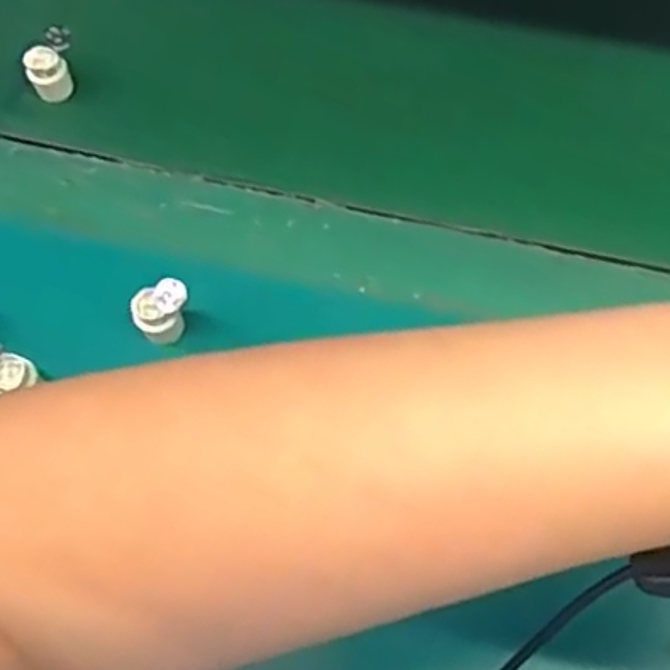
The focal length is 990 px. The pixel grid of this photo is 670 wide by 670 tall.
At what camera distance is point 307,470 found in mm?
229

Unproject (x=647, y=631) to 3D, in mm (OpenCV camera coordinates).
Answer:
(127, 121, 396)

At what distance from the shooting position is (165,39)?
0.73 metres

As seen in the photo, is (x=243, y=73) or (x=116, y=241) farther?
(x=243, y=73)

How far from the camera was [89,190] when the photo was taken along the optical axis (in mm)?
538

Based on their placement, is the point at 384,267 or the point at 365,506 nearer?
the point at 365,506

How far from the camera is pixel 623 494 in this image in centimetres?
21.8

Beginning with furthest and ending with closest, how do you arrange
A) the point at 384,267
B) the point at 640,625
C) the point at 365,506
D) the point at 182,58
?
the point at 182,58 > the point at 384,267 > the point at 640,625 > the point at 365,506

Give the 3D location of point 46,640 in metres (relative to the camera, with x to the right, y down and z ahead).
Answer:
(-0.064, 0.068, 0.225)

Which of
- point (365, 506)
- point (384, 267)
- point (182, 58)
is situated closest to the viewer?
point (365, 506)

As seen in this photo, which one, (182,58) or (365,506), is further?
(182,58)

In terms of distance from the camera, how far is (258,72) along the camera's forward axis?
0.78 metres

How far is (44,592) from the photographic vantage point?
8.88 inches

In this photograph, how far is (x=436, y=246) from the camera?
0.49 metres

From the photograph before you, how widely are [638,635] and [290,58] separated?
538 mm

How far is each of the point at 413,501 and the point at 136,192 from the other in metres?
0.34

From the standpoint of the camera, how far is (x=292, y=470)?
22.9cm

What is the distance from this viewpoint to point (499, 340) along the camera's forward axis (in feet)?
0.79

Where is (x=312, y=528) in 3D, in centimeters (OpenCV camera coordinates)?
(-0.5, 4.4, 22.6)

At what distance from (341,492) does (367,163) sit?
64.4 centimetres

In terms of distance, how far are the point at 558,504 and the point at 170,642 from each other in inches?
3.77

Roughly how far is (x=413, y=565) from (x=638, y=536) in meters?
0.05

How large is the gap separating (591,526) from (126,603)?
10.7 cm
